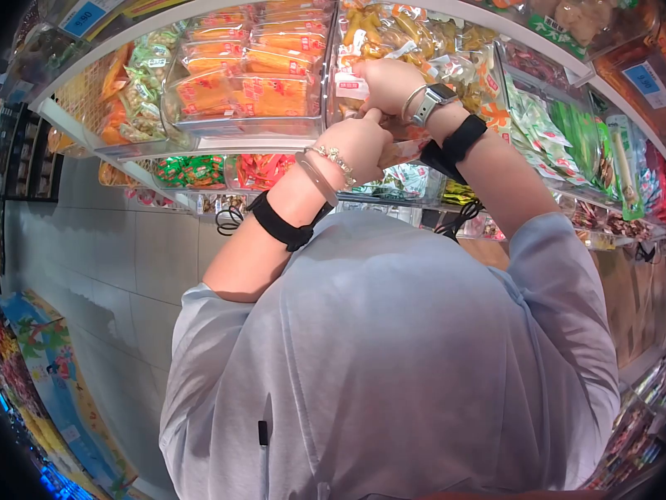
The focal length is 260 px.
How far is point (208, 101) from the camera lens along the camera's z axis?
0.979ft

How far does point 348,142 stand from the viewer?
22.8 cm

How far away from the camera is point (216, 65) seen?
0.848ft

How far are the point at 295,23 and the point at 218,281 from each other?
35.9 cm

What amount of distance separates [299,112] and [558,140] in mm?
471

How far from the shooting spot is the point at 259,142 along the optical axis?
426 mm

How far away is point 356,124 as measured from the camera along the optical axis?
0.800 ft

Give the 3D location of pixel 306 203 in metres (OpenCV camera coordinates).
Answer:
(-0.025, -0.043, 0.234)

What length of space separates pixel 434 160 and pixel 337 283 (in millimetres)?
190

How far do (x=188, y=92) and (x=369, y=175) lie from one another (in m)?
0.288

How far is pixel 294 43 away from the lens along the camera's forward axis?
261 millimetres

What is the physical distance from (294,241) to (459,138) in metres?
0.202

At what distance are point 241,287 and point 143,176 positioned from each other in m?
0.585

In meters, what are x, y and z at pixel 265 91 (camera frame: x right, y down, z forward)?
(-0.089, -0.197, 0.269)

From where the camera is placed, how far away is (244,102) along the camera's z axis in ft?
0.950

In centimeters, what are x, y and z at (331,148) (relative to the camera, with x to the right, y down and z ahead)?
(-0.2, -9.3, 22.4)

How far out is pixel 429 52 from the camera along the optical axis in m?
0.256

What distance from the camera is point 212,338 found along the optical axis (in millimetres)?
210
